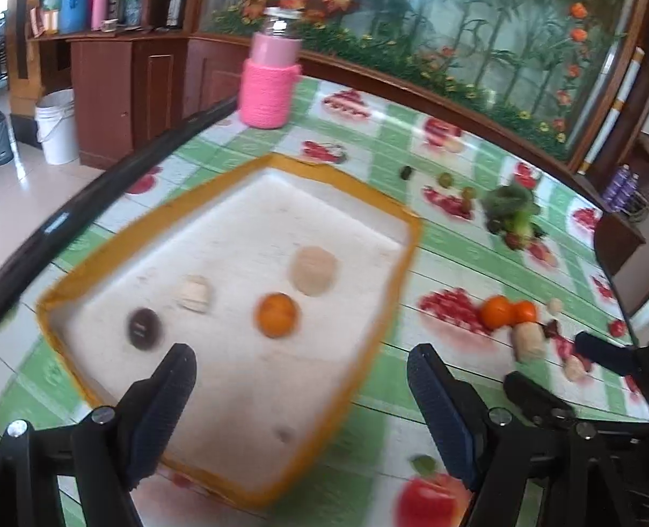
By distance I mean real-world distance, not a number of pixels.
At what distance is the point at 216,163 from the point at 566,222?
0.678 meters

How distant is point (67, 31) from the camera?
89.2cm

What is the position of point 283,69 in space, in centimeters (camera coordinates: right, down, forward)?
(-5.3, -26.6, 39.5)

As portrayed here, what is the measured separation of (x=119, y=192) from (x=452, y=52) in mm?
1307

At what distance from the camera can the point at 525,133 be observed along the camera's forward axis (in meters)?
1.154

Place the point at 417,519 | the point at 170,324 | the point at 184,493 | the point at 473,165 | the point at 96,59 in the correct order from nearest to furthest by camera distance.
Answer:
the point at 184,493, the point at 417,519, the point at 170,324, the point at 473,165, the point at 96,59

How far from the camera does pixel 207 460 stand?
157 millimetres

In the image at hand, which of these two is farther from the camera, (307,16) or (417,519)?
(307,16)

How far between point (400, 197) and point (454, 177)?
7.21 inches

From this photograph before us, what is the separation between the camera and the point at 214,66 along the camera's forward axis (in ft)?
3.753

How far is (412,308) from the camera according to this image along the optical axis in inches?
11.46

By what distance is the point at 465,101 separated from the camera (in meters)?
1.133

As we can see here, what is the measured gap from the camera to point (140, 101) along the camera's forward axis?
1.160m

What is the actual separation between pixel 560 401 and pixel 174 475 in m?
0.213

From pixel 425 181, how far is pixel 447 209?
0.068 metres

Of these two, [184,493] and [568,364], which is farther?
[568,364]

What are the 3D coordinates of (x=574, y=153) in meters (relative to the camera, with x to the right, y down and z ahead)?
(1.150, -0.488, 1.124)

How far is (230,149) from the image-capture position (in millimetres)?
397

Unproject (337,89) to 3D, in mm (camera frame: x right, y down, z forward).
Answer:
(30, -326, 561)

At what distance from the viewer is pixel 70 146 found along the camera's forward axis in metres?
1.314

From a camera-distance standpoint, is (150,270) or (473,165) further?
(473,165)

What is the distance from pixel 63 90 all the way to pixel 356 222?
1.897m

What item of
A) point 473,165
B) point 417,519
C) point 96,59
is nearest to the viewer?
point 417,519
